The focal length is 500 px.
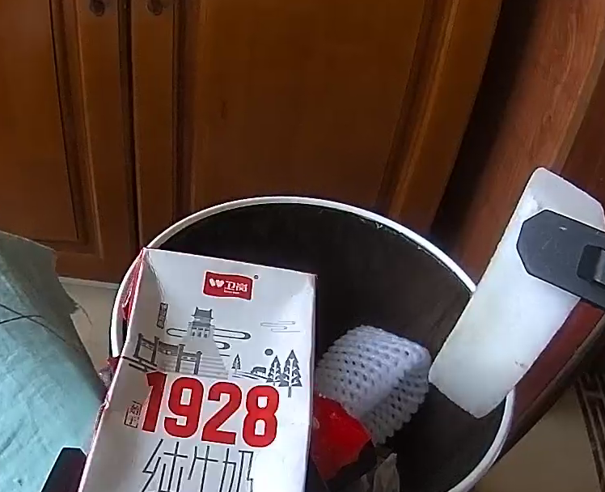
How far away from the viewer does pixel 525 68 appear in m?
0.673

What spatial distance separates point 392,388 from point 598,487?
0.852 m

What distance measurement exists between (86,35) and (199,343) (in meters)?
0.603

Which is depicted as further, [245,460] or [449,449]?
[449,449]

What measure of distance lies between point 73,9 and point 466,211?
2.230ft

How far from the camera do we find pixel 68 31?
1.891 feet

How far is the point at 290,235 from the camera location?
13.48 inches

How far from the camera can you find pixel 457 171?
34.24 inches

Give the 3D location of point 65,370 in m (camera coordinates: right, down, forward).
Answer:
(-0.122, 0.063, 0.236)

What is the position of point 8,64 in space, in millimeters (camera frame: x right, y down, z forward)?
(-389, -273, 594)

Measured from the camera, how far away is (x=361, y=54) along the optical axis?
2.045 ft

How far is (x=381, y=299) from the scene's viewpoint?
356 mm

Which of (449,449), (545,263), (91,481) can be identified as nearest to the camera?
(91,481)

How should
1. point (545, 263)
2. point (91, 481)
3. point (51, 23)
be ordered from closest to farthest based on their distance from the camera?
point (91, 481) < point (545, 263) < point (51, 23)

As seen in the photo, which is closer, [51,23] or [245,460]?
[245,460]

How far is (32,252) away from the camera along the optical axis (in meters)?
0.368

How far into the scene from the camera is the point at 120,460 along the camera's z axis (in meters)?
0.092

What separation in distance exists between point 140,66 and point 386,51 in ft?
1.038

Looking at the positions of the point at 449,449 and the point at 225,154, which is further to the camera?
the point at 225,154

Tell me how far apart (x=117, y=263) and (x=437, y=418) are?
66.6 centimetres

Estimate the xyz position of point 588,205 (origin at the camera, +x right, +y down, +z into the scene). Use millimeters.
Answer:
(97, -17, 150)

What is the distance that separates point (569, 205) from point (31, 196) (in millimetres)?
799

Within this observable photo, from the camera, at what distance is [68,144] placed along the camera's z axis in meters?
0.691
